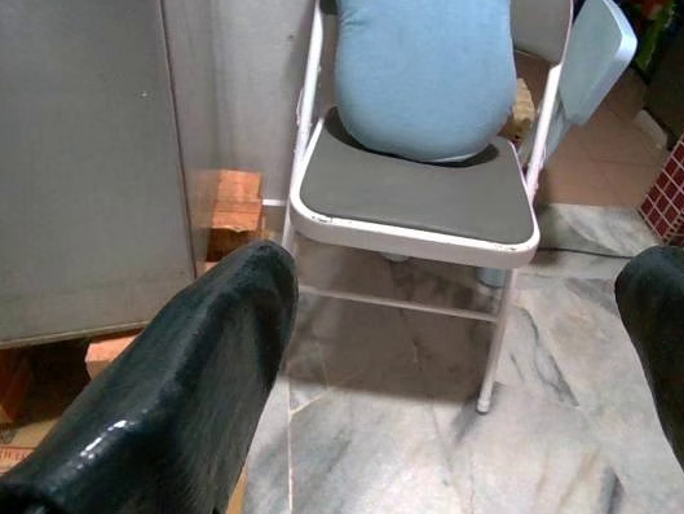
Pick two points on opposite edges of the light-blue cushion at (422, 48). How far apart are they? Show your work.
Physical size ≈ 28.1 cm
Endpoints: (338, 48), (511, 48)
Apparent size = 511 − 338 = 173 px
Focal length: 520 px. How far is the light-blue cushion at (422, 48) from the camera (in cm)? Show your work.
Depth = focal length × physical size / apparent size = 520 × 28.1 / 173 = 84.5 cm
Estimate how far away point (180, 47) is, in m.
0.63
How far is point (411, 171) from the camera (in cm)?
87.2
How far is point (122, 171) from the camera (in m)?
0.61
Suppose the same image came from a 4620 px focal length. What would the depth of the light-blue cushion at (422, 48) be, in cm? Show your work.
Depth = focal length × physical size / apparent size = 4620 × 28.1 / 173 = 750.4 cm
